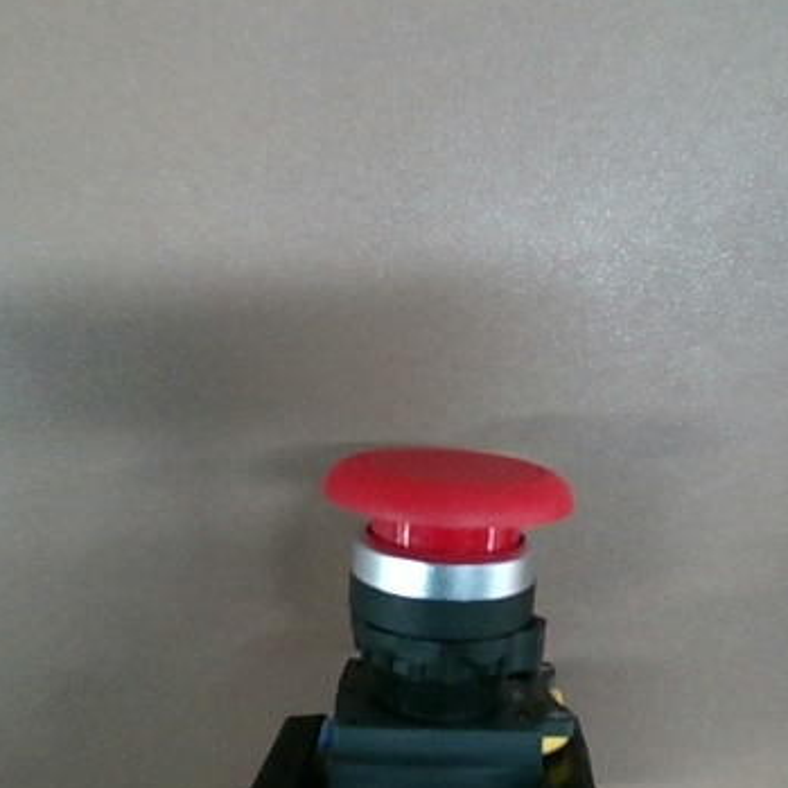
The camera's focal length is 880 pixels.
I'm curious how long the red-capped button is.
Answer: approx. 37mm
